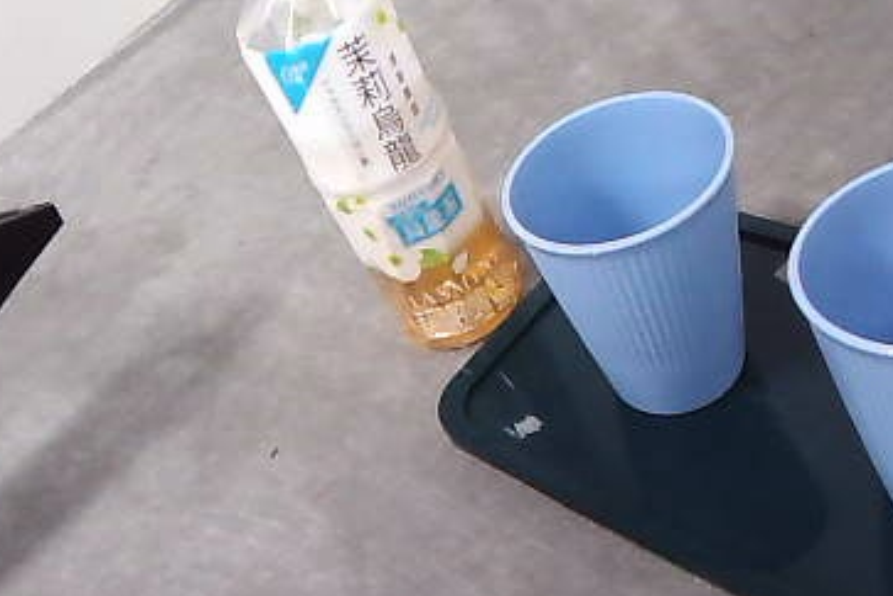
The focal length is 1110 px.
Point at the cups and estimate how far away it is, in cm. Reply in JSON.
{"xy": [633, 242], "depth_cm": 36.0}
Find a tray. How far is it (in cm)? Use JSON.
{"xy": [756, 515], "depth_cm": 39.8}
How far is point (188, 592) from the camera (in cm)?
48.2
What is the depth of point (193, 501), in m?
0.518
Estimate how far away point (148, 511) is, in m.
0.526
